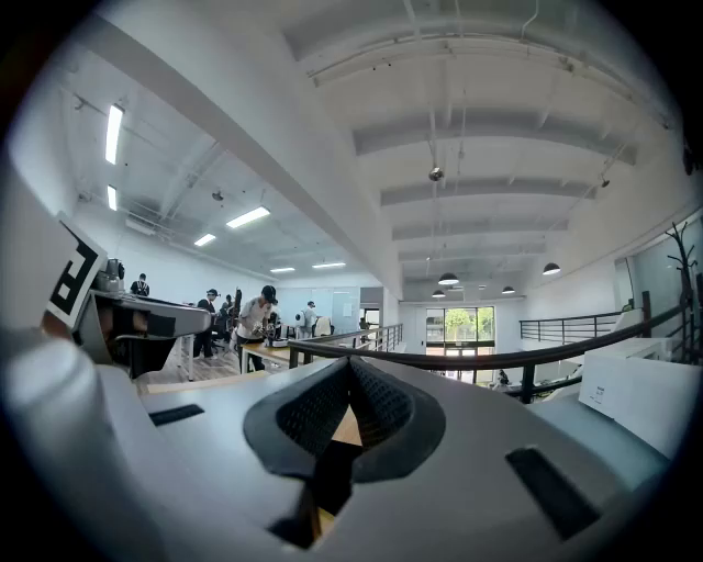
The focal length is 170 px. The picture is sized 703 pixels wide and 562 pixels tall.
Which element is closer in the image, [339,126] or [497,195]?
[339,126]

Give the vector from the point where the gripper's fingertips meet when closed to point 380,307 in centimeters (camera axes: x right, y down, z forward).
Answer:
(96.1, 97.8, 526.5)

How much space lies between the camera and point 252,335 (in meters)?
1.97

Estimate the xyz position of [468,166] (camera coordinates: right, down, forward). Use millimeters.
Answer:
(2000, -1899, 2170)

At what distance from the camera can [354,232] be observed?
2.12 m

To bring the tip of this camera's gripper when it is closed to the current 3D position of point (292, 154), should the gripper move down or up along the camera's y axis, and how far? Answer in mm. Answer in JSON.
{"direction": "up", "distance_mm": 984}

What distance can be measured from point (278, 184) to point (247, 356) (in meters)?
1.94

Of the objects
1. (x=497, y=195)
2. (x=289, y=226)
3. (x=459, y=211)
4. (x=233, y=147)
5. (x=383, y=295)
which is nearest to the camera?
(x=233, y=147)

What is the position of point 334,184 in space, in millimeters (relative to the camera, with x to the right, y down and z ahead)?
(-188, -997, 1652)

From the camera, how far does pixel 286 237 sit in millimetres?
5003

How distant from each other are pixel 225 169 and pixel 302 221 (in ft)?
7.11

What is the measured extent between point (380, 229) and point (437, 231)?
177.0 centimetres

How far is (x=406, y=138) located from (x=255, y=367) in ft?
12.34

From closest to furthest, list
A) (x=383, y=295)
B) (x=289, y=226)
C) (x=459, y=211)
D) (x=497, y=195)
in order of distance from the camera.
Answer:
(x=497, y=195) < (x=459, y=211) < (x=289, y=226) < (x=383, y=295)

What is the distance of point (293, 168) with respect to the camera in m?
1.07

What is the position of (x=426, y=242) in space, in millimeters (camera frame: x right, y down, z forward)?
(2200, -1024, 4558)

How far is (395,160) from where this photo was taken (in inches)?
93.92

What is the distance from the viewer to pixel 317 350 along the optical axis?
1057 mm

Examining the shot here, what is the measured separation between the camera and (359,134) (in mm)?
1945

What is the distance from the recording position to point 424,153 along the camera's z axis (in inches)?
84.46

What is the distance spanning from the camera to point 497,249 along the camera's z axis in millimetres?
4169

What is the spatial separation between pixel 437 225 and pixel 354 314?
12.323 feet

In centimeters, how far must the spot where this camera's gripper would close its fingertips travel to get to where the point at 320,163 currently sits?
173.5

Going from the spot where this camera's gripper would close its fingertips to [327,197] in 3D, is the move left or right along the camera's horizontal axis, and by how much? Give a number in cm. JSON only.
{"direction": "left", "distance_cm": 22.9}

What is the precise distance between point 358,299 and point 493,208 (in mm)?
4664

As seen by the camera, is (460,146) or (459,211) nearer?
(460,146)

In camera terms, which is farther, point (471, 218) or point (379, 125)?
point (471, 218)
